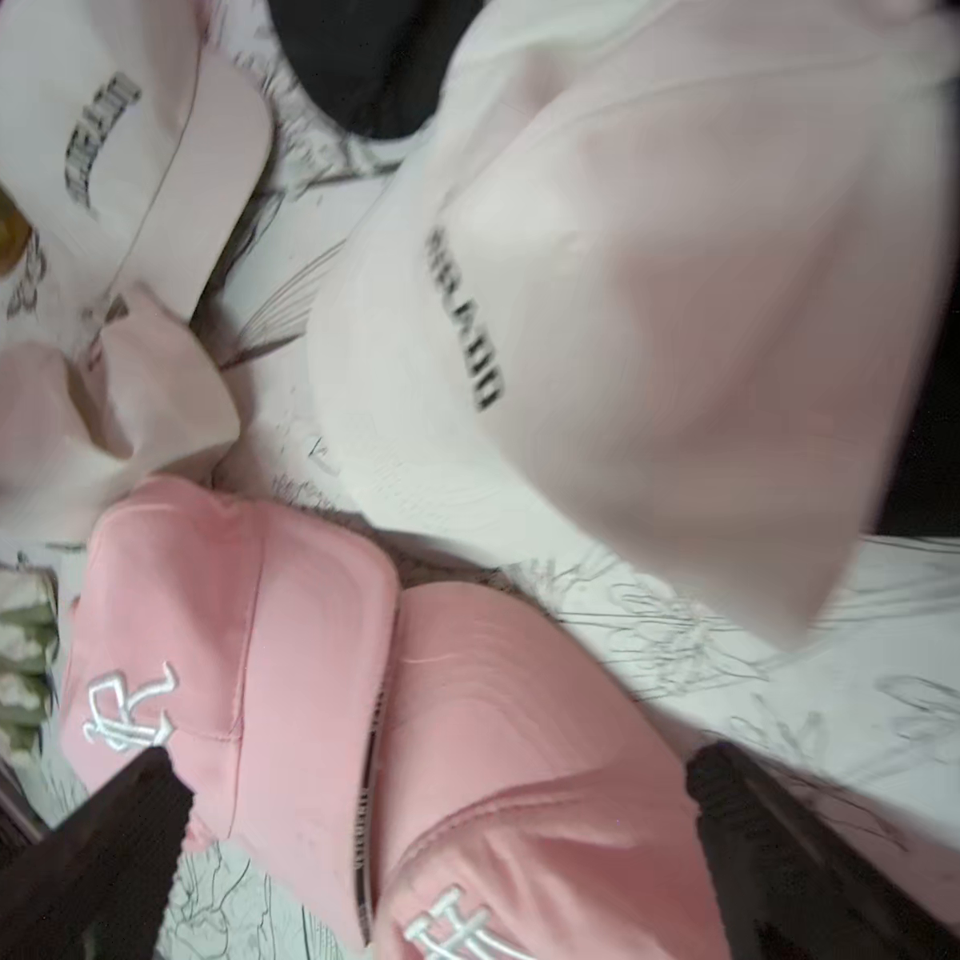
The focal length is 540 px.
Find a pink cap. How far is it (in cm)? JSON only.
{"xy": [537, 842], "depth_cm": 15.8}
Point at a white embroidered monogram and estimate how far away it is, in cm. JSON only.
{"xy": [126, 734], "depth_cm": 22.9}
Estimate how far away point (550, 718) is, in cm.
17.8
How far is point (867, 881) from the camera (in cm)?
6.5
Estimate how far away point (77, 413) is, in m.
0.272
